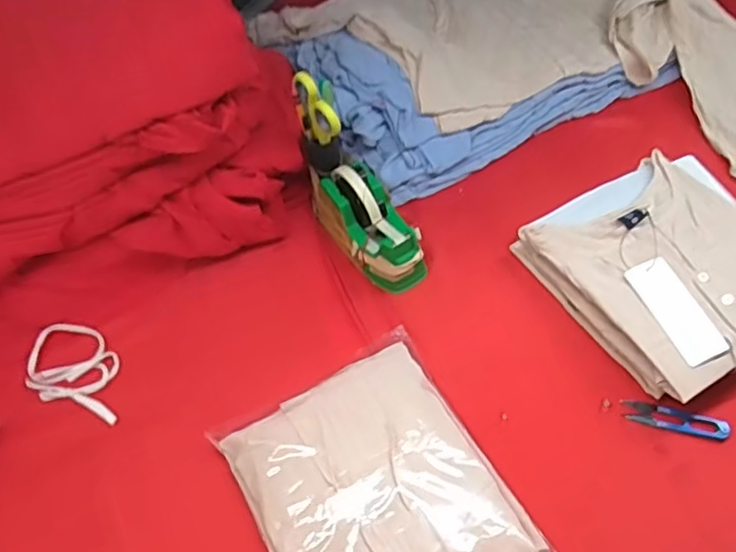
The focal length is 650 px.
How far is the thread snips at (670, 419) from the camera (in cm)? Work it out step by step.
Endpoints: (624, 405), (732, 430)
Actual size ≈ 11.2 cm
Size in the image = √((732 - 624)² + (430 - 405)²) = 111 px
Depth = focal length × actual size / size in the image = 650 × 11.2 / 111 = 65.6 cm
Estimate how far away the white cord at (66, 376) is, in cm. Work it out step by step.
Endpoints: (43, 328), (113, 425)
Actual size ≈ 12.7 cm
Size in the image = √((113 - 43)² + (425 - 328)²) = 120 px
Depth = focal length × actual size / size in the image = 650 × 12.7 / 120 = 68.8 cm
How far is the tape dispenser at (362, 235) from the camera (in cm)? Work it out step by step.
Endpoints: (311, 168), (408, 290)
Actual size ≈ 18.0 cm
Size in the image = √((408 - 311)² + (290 - 168)²) = 156 px
Depth = focal length × actual size / size in the image = 650 × 18.0 / 156 = 75.0 cm
